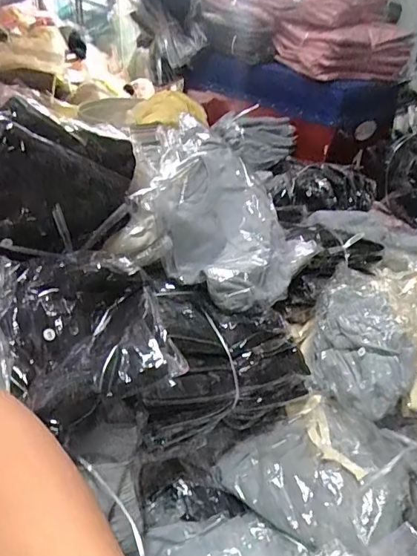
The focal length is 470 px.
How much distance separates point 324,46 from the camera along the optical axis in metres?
1.059

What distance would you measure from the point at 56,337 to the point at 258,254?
0.286 meters

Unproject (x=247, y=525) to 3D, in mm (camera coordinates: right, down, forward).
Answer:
(48, 303, 567)

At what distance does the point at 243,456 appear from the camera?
1.966ft

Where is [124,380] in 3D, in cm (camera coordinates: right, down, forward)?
(-8.1, 9.9, 44.8)

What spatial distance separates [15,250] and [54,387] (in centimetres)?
17.5

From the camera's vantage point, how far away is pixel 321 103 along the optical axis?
1116 millimetres

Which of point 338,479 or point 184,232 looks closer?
point 338,479

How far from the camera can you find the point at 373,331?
605mm

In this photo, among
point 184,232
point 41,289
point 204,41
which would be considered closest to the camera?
point 41,289

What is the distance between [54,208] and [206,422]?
30.0 centimetres

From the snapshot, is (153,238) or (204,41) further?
(204,41)

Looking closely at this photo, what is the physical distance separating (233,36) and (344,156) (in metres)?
0.434

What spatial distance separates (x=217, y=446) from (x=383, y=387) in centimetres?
22.7

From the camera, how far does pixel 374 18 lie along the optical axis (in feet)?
3.514

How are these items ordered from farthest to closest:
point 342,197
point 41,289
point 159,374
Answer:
point 342,197
point 41,289
point 159,374

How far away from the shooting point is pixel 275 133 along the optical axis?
3.651 ft

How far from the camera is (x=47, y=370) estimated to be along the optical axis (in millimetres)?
488

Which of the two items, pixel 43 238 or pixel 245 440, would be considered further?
pixel 245 440

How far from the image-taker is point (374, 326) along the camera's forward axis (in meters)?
0.608

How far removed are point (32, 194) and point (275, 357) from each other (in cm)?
34.2

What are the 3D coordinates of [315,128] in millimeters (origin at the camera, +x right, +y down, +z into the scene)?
(261, -362, 1135)

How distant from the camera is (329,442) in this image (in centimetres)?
58.0
